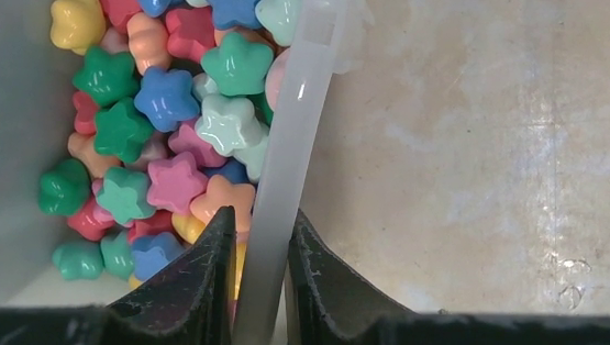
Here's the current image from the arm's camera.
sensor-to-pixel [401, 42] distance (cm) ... 18
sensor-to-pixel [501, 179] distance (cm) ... 18
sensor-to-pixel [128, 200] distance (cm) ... 18
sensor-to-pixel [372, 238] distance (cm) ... 19
